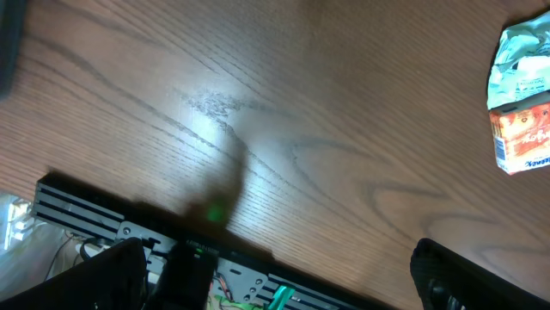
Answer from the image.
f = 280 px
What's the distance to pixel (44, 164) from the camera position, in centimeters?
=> ~32.9 centimeters.
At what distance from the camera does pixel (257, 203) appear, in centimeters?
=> ~35.4 centimeters.
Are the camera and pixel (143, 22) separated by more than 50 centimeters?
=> No.
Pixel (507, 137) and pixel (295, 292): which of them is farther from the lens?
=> Pixel (295, 292).
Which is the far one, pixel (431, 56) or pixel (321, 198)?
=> Pixel (321, 198).
